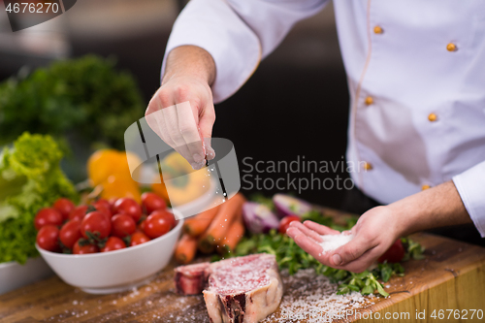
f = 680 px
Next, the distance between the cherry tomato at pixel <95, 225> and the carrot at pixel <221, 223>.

216 millimeters

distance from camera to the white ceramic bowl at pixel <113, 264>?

928 millimeters

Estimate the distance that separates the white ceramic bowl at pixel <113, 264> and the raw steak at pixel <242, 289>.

194 millimeters

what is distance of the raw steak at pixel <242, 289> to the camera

849 millimeters

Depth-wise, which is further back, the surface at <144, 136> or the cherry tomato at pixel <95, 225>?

the cherry tomato at pixel <95, 225>

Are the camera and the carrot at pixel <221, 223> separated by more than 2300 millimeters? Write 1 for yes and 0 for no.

0

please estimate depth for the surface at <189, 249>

1029 millimeters

